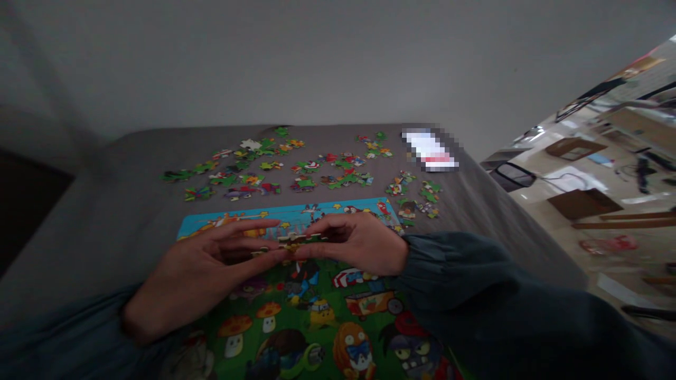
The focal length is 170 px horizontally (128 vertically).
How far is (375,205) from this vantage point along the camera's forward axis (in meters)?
0.280

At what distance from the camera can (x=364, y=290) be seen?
0.660ft

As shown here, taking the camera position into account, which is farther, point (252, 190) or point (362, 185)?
point (362, 185)

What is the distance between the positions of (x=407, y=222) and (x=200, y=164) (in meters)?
0.363

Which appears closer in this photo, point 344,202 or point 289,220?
point 289,220

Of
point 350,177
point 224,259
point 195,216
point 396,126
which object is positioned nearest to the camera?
point 224,259

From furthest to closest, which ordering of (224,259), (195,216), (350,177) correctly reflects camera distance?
(350,177), (195,216), (224,259)

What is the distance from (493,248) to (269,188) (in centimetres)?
29.8

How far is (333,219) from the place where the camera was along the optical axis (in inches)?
7.07

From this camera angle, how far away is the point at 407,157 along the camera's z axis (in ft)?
1.195

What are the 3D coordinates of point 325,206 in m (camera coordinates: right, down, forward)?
(-0.028, 0.032, 0.269)

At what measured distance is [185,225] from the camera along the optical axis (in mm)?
223

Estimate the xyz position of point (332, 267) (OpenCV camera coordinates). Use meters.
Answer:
(-0.013, 0.128, 0.211)

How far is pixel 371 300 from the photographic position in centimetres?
19.6

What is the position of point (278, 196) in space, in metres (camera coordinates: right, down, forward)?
(-0.102, 0.012, 0.268)

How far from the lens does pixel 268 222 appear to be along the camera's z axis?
182 mm

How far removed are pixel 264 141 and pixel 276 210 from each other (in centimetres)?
19.3

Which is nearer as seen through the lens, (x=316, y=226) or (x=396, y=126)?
(x=316, y=226)

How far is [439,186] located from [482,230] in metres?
0.118

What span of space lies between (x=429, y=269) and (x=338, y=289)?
11.5 cm

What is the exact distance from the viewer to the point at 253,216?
242 millimetres

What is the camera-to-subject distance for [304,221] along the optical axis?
0.811 ft

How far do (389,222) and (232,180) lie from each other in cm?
26.4
